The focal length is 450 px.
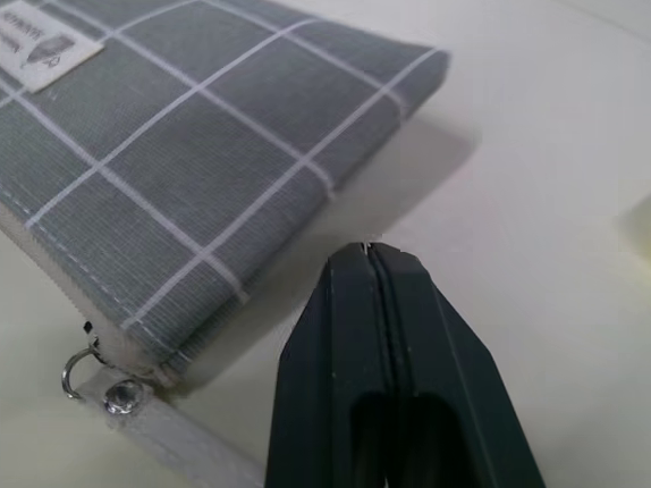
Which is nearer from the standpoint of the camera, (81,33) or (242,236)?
(242,236)

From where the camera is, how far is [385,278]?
75mm

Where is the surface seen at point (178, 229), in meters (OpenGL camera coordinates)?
(-0.032, 0.003, -0.098)

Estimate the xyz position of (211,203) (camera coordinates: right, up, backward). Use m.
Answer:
(-0.026, 0.009, -0.102)

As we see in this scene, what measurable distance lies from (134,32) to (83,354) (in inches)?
3.79

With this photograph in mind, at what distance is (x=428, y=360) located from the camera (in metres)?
0.061

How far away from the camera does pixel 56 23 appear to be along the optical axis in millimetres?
137

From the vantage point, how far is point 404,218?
5.32 inches

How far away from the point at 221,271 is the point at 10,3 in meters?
0.129

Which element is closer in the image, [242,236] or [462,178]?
[242,236]

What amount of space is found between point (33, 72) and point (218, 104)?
0.187 feet

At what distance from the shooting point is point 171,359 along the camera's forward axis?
0.088 m

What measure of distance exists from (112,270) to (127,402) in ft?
0.099

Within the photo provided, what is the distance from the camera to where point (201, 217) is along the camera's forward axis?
0.100 meters

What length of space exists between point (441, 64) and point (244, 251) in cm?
8.5

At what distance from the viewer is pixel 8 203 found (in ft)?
0.338

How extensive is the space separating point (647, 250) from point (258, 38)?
13.4 cm

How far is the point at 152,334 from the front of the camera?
86 millimetres

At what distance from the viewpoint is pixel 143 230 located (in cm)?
9.8

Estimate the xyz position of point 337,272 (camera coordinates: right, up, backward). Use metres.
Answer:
(0.002, -0.005, -0.077)
